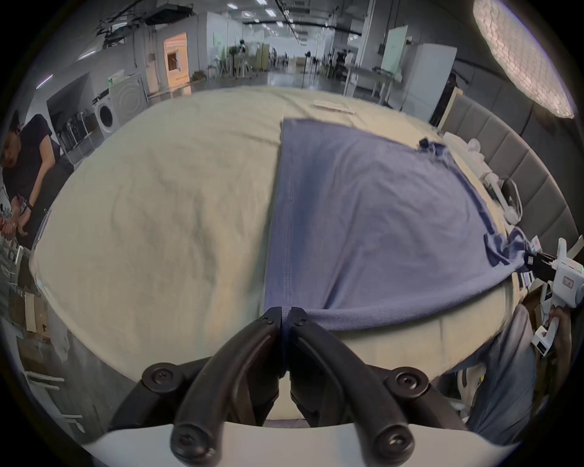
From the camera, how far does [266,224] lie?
200 millimetres

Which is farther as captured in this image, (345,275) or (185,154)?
(185,154)

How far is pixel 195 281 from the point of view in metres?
0.15

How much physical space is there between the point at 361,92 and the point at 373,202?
5.19 m

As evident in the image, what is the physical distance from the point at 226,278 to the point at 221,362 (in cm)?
11.5

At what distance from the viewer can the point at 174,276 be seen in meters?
0.15

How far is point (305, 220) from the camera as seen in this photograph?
204mm

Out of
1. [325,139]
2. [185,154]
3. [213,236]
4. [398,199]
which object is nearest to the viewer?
[213,236]

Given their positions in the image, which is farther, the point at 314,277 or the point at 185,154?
the point at 185,154

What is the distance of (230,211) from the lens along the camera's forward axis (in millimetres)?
206

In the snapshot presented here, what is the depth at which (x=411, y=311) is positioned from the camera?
14.6cm

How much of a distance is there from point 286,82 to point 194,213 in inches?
184.69

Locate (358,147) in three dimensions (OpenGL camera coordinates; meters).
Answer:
(0.143, 0.189, -0.326)

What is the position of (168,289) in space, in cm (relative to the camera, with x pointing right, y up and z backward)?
(-12.9, -5.8, -14.4)

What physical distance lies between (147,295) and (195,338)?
0.244 feet

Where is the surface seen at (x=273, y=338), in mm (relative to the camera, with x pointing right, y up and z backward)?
(-9, -53, -77)

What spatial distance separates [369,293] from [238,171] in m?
0.25

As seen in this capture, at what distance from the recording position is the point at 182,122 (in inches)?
15.41

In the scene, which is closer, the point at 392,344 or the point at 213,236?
the point at 392,344

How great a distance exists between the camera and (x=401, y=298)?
16.0 centimetres

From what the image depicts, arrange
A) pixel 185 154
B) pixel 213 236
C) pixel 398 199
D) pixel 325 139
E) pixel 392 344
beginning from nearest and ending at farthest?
pixel 392 344 → pixel 213 236 → pixel 398 199 → pixel 185 154 → pixel 325 139

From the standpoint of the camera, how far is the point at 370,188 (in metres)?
0.25

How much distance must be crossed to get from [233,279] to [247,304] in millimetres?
29
